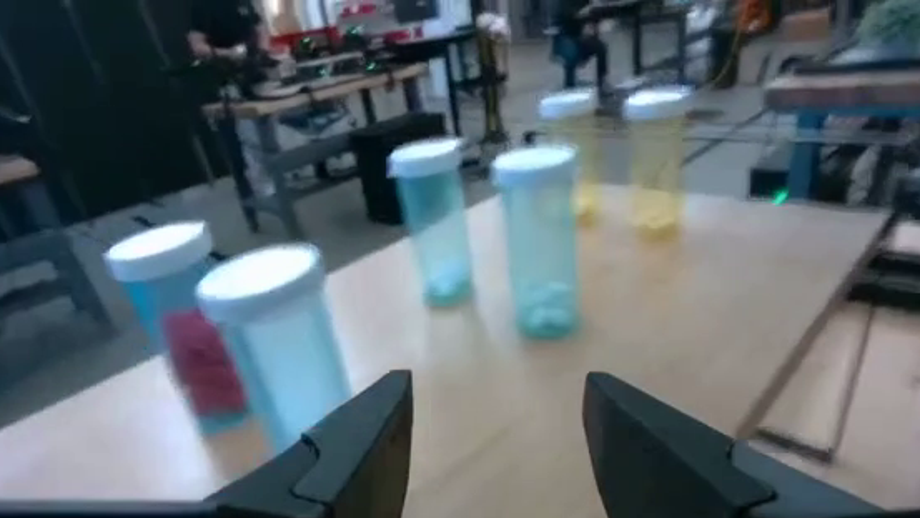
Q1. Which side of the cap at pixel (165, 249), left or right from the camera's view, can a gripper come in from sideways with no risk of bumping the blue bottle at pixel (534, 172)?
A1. left

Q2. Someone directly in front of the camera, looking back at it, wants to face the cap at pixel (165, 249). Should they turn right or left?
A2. right

